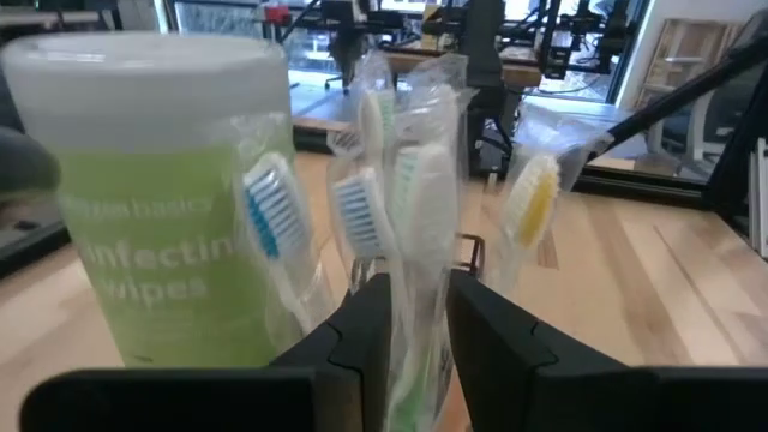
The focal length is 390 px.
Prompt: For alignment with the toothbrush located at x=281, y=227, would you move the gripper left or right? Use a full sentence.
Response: To grasp the toothbrush located at x=281, y=227, the jaws have to slide left.

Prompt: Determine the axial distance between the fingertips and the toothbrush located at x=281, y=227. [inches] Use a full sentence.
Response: In the pointing direction, the distance still to close between the jaws and the toothbrush located at x=281, y=227 is 0.3 inches.

